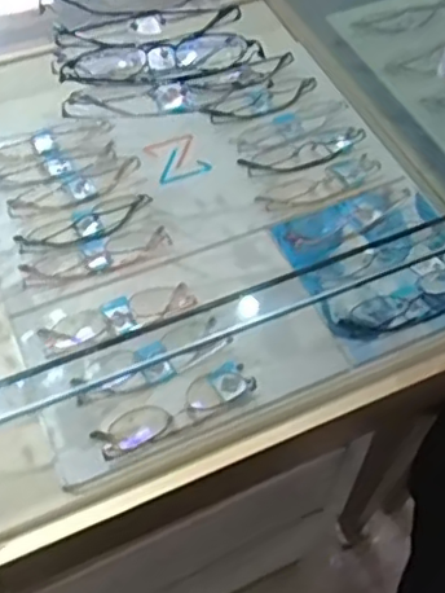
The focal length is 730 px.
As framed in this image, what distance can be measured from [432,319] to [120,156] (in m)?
0.340

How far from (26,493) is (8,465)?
27 mm

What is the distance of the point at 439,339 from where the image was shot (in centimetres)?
64.8

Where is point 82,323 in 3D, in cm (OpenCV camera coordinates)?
(-12.0, 2.2, 63.0)

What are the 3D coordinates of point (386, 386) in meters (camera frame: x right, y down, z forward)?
(0.140, 0.076, 0.632)

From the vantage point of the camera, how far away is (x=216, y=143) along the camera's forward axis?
2.461 feet

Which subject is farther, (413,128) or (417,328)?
(413,128)

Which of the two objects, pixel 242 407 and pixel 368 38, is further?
pixel 368 38

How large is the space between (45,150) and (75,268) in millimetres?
157

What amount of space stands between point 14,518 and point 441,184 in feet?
1.674

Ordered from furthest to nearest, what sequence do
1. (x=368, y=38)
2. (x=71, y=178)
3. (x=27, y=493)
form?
(x=368, y=38) → (x=71, y=178) → (x=27, y=493)

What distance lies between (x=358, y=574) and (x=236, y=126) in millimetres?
802

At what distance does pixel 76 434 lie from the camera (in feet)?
1.914

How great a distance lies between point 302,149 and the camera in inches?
29.10

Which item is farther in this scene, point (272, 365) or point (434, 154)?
point (434, 154)

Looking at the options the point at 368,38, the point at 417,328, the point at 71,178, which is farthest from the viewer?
the point at 368,38

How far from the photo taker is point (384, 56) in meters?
0.844

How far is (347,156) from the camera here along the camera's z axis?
74.9 cm

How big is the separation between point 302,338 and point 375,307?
7.4cm

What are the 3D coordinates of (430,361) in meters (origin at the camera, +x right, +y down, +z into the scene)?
(0.181, 0.056, 0.642)

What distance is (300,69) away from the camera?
0.810 metres

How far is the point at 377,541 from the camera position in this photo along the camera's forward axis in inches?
48.17

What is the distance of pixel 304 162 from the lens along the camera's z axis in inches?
29.16
